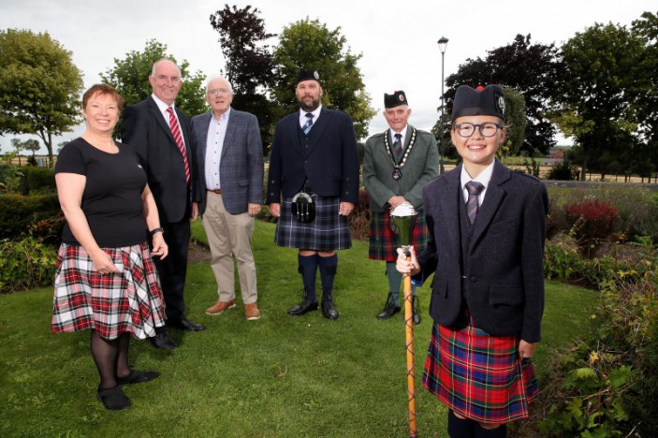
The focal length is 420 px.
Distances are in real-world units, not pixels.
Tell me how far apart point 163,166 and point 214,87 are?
972 mm

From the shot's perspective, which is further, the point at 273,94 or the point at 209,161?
the point at 273,94

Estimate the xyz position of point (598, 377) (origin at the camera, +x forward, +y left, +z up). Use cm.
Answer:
(250, -161, -95)

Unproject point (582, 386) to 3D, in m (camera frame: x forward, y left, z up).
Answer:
(2.45, -1.48, -0.98)

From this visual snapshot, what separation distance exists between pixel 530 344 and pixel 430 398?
1469mm

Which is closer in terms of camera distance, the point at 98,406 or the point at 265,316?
the point at 98,406

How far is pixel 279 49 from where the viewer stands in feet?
96.5

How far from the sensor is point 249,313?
4.49 m

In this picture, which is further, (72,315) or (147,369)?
(147,369)

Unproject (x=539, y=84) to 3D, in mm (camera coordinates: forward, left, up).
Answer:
(32344, -16269, 10376)

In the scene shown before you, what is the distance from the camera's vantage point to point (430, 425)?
2781mm

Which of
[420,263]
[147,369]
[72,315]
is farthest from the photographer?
[147,369]

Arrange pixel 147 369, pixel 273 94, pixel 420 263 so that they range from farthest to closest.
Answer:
pixel 273 94, pixel 147 369, pixel 420 263

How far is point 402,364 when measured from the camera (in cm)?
358

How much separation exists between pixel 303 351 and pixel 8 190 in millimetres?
7925

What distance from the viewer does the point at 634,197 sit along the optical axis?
9617 millimetres

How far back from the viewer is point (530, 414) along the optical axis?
2.80 metres

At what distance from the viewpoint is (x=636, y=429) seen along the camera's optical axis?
2.09 metres

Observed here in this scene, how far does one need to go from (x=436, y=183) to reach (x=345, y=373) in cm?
201

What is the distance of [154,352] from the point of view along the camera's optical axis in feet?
12.3

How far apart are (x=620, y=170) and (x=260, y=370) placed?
44409mm

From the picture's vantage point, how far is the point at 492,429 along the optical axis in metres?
2.00

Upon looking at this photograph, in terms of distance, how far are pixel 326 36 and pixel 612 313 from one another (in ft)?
99.8
